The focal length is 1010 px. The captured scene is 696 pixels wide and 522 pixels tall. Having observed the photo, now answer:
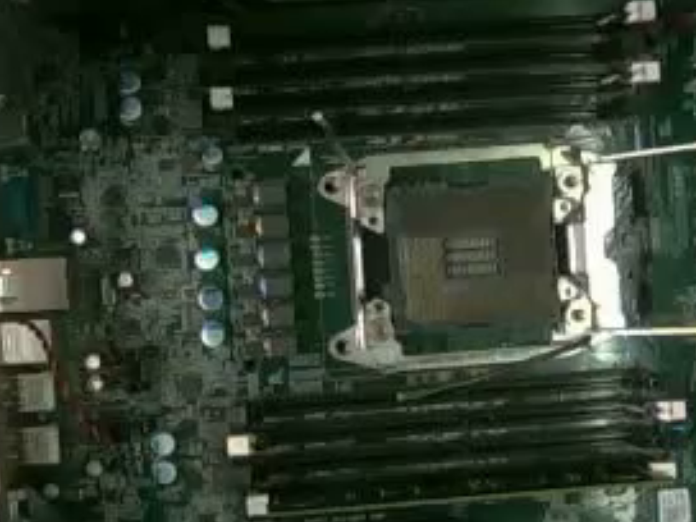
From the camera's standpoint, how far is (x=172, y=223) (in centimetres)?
34.6

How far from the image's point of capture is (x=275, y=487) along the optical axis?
338 millimetres

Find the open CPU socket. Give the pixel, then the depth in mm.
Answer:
(459, 249), 358 mm

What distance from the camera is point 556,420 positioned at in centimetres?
36.0

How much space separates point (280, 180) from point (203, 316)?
54mm

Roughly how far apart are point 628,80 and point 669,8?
31 millimetres

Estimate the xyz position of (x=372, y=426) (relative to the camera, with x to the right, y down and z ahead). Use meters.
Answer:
(0.008, 0.057, 0.351)

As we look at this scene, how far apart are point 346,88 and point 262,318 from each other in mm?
85

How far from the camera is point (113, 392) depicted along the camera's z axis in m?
0.340

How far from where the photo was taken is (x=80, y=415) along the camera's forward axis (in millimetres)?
335

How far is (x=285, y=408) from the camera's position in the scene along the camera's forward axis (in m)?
0.347

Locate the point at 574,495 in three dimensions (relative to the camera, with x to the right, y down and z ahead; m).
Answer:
(0.079, 0.083, 0.363)

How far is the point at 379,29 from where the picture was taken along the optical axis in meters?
0.357

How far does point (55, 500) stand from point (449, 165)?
0.178 metres

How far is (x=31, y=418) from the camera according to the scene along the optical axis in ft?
1.065
